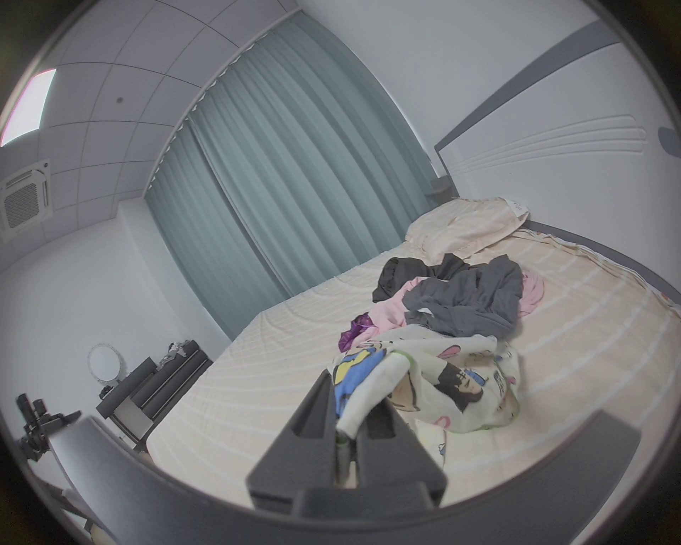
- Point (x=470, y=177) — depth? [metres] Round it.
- 0.74 metres
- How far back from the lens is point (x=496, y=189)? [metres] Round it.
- 0.58 metres
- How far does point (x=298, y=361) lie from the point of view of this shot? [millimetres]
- 623 millimetres
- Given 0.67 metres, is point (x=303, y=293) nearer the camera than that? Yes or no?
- no
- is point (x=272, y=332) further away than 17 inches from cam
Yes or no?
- yes
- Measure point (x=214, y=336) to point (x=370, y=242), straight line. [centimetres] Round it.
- 262 centimetres
